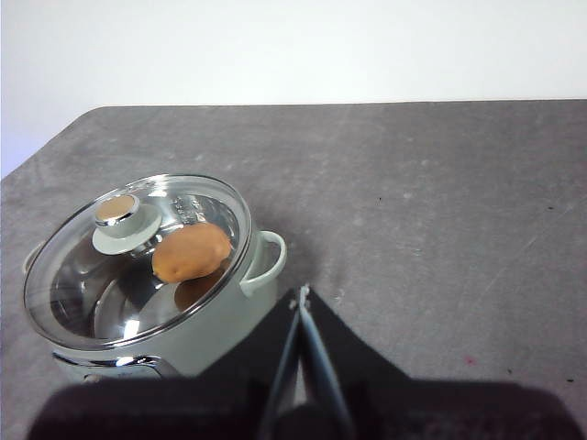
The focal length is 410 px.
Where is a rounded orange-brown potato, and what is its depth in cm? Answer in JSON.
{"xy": [194, 249], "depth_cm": 46.6}
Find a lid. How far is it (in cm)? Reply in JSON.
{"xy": [94, 293], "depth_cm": 48.6}
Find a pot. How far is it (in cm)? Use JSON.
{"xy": [113, 321], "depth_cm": 49.3}
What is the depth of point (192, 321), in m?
0.363
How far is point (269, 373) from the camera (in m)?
0.080
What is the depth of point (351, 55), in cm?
76.8
